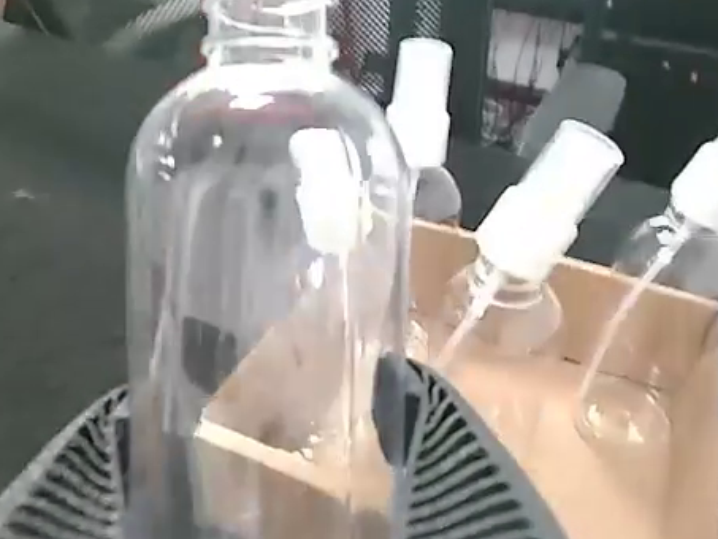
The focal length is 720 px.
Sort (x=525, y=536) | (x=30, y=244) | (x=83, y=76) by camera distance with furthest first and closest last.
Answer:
(x=83, y=76), (x=30, y=244), (x=525, y=536)

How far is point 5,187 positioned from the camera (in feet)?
1.388

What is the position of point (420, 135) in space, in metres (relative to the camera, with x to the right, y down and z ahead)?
(0.022, -0.049, 0.265)

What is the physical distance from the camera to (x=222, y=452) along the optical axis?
125 millimetres

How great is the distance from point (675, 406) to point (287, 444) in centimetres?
22.1

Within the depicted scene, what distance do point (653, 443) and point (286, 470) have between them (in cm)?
21.0

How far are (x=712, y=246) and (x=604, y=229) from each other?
0.516 feet

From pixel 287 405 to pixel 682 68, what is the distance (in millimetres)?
1881

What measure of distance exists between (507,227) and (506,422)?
0.114m

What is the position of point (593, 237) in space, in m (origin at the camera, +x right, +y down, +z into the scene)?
(0.126, -0.018, 0.400)

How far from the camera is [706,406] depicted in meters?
0.263

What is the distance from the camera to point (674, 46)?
1.756 metres

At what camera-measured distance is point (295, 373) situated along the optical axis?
4.95 inches

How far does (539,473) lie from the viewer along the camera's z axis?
10.90 inches

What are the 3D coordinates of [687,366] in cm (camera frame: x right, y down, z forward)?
(12.8, 3.8, 29.6)

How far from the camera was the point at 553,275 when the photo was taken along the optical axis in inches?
12.59

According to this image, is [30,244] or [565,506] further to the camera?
[30,244]

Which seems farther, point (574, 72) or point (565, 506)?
point (574, 72)

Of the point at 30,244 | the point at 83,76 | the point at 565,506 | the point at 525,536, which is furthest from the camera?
the point at 83,76

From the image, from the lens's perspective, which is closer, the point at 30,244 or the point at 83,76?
the point at 30,244

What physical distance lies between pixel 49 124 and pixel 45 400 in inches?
9.93

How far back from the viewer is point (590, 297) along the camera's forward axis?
0.317 meters

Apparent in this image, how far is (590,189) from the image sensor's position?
0.202 metres
